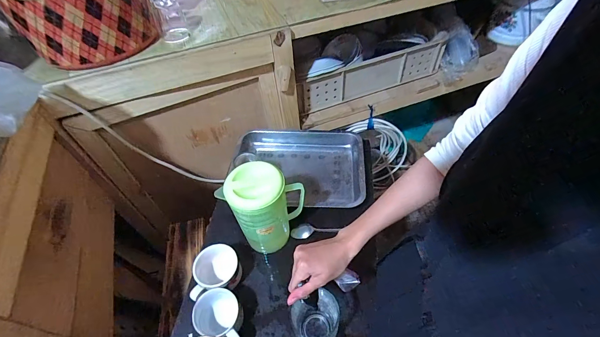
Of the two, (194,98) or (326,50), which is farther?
(326,50)

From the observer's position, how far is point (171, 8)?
69.4 cm

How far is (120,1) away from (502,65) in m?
1.332

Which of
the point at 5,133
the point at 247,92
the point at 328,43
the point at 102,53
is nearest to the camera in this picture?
the point at 5,133

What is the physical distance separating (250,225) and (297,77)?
529mm

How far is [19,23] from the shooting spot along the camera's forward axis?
59.1 cm

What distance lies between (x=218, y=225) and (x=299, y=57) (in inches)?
26.50

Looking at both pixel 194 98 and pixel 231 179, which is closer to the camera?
pixel 231 179

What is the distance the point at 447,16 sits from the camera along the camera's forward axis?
1.148 m

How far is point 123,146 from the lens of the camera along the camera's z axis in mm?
783

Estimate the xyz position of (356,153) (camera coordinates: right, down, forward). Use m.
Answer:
(0.159, -0.041, 0.827)

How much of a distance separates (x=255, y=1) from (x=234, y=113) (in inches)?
13.07

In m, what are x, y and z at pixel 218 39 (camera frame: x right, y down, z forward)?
(-0.196, -0.311, 0.702)

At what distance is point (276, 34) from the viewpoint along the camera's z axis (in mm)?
726

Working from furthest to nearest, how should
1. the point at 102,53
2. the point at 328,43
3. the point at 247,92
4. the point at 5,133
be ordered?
1. the point at 328,43
2. the point at 247,92
3. the point at 102,53
4. the point at 5,133

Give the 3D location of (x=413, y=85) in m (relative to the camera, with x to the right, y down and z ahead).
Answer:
(0.429, -0.314, 1.105)

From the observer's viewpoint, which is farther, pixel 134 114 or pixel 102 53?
pixel 134 114

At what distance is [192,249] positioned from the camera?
797 mm

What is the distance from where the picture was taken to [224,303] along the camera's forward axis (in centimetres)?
56.1

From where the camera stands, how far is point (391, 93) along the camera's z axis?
108.8cm

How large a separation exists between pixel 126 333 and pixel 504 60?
1608mm

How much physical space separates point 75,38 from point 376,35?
95.1 cm

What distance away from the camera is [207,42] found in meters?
0.698
